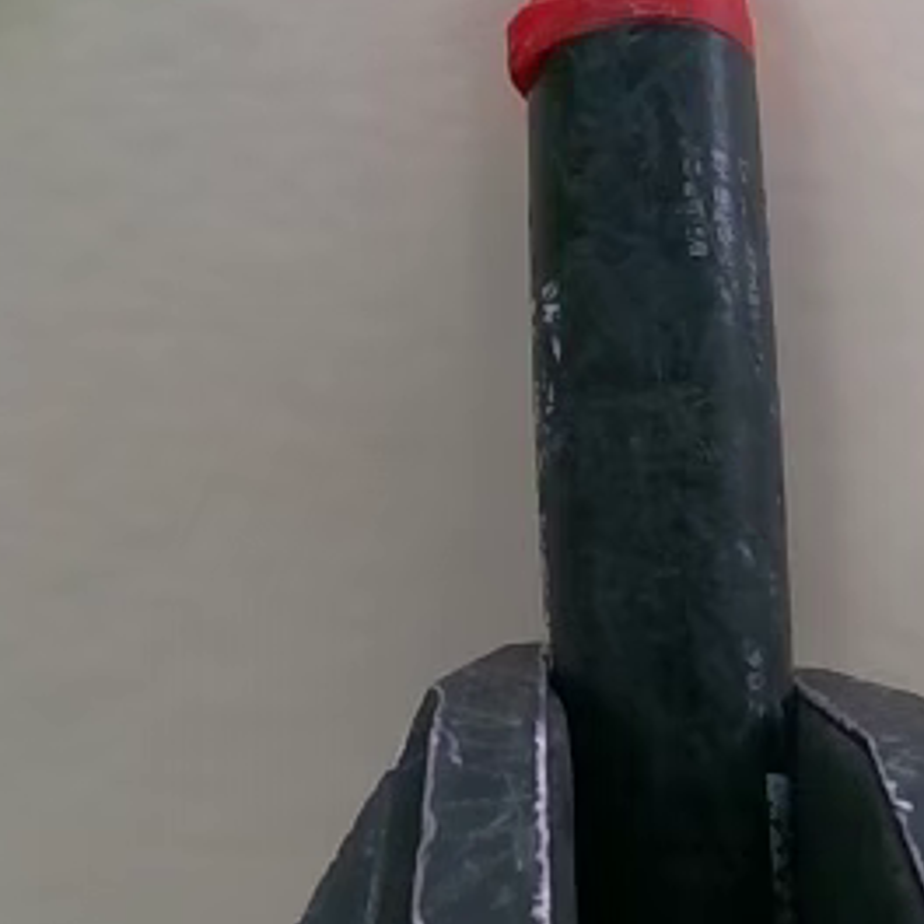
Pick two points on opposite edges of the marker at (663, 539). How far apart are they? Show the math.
Physical span ≈ 1.6 cm
Edge pixels: (542, 547), (787, 531)
Span in the image = √((787 − 542)² + (547 − 531)²) = 246 px
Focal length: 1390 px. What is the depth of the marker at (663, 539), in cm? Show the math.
Distance = focal length × physical span / span in the image = 1390 × 1.6 / 246 = 9.0 cm
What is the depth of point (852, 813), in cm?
7.8
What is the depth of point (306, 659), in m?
0.112
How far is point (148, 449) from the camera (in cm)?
11.6
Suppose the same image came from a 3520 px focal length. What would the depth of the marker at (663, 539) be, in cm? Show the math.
Distance = focal length × physical span / span in the image = 3520 × 1.6 / 246 = 22.9 cm
